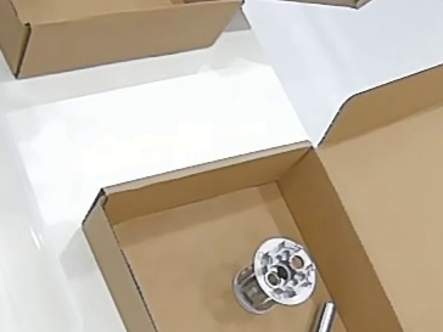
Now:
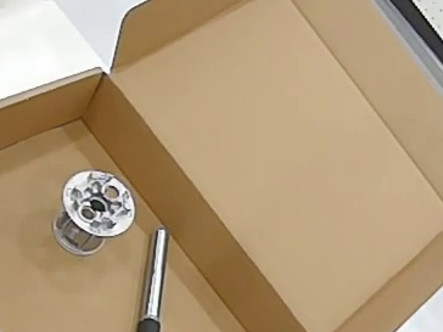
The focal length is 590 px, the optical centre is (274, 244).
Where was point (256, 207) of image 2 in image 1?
[427, 303]
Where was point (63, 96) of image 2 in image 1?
[271, 163]
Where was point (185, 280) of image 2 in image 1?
out of view
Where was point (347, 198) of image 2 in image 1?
out of view
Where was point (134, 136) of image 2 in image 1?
[324, 211]
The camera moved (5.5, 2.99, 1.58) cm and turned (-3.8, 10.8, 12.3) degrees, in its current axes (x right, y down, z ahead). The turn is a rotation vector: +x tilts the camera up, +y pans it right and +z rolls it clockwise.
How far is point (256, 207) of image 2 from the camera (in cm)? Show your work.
In image 1: (427, 303)
Lens distortion: small
With the camera's turn undone = (427, 303) rotated by (3.8, -10.8, -12.3) degrees = (318, 242)
Shift in x = 318 - 256 = 62 px
Pixels from centre = 318 - 274 = 44 px
Depth = (focal length * move right - pixels from centre * move ahead) / shift = (590 * 5.5 - 44 * 1.58) / 62 = (3245 - 69.52) / 62 = 3175.48 / 62 = 51.2 cm
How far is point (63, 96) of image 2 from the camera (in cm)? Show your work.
In image 1: (271, 163)
Lens distortion: small
With the camera's turn undone = (271, 163) rotated by (3.8, -10.8, -12.3) degrees = (136, 135)
Shift in x = 136 - 63 = 73 px
Pixels from centre = 136 - 274 = -138 px
Depth = (focal length * move right - pixels from centre * move ahead) / shift = (590 * 5.5 - (-138) * 1.58) / 73 = (3245 - (-218.04)) / 73 = 3463.04 / 73 = 47.4 cm
